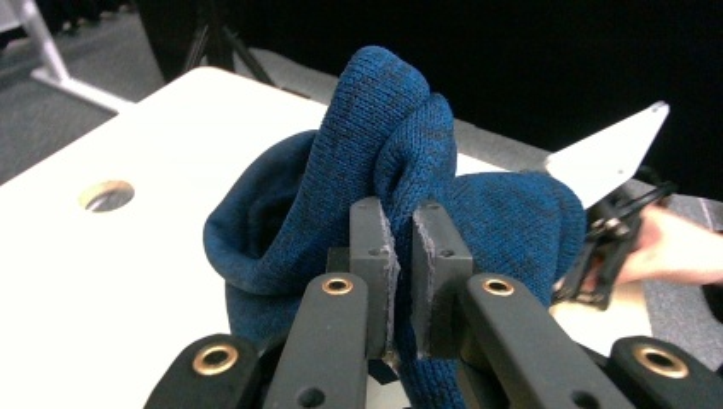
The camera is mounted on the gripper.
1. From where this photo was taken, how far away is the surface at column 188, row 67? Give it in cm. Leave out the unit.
142.2
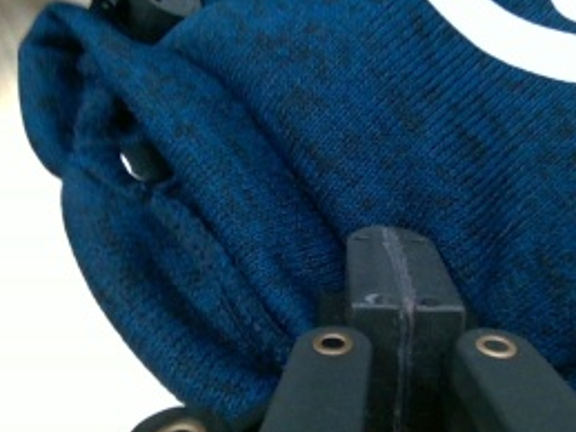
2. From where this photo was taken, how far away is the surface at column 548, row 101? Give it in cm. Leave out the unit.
9.2
